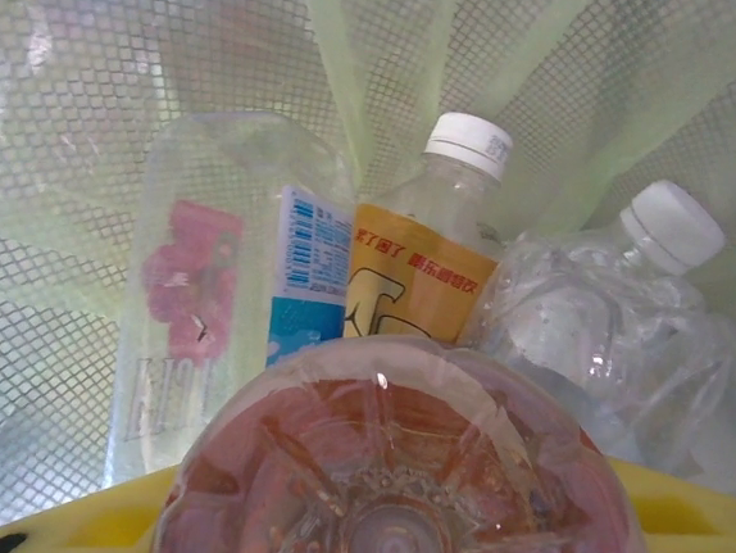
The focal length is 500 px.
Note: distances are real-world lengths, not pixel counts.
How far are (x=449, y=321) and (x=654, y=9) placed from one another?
0.333 feet

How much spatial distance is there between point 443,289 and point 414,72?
70 mm

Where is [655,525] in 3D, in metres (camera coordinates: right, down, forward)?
(0.041, 0.036, 0.070)

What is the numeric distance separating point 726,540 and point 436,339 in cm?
10.7

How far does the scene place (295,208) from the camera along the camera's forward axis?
13.1cm

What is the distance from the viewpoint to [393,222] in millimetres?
161

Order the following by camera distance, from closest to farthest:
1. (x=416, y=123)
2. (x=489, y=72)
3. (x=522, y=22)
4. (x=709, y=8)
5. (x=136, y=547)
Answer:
(x=136, y=547), (x=709, y=8), (x=522, y=22), (x=489, y=72), (x=416, y=123)

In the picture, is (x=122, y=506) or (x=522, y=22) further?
(x=522, y=22)

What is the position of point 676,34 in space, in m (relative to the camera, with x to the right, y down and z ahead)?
(0.079, -0.062, 0.125)

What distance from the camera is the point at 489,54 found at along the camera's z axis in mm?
152

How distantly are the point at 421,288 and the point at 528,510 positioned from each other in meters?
0.101

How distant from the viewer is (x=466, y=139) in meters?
0.179

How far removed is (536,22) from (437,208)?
0.065 metres

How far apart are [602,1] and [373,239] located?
0.090 meters

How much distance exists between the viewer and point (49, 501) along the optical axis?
0.137 meters

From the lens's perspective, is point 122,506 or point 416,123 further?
point 416,123

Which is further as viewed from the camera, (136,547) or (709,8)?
(709,8)

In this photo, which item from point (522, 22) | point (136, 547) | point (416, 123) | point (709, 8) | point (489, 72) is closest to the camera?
point (136, 547)

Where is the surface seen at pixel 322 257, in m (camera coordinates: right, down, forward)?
(-0.012, -0.005, 0.137)

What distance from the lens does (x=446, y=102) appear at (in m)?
0.174

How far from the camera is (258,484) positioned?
0.064 meters

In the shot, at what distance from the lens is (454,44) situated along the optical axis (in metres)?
0.149

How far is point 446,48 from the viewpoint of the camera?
0.493 ft
